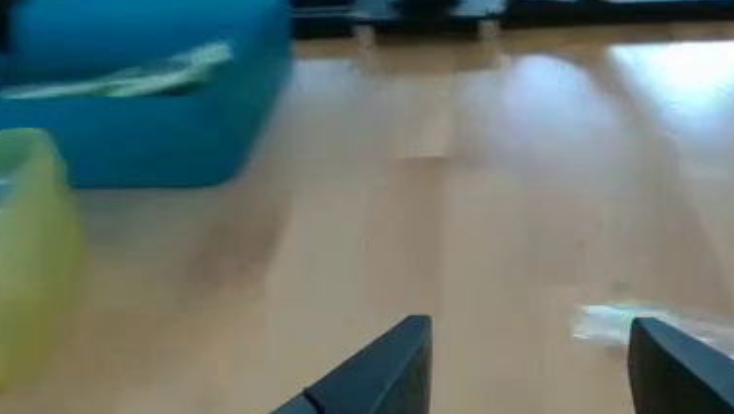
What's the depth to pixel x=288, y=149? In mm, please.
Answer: around 440 mm
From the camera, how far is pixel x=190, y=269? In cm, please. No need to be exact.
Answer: around 36 cm
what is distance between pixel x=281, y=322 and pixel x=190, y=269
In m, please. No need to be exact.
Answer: around 0.07 m
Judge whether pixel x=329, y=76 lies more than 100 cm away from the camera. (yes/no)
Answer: no
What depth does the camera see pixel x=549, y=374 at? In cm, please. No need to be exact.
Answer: around 26 cm
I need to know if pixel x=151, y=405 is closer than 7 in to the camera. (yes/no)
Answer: no
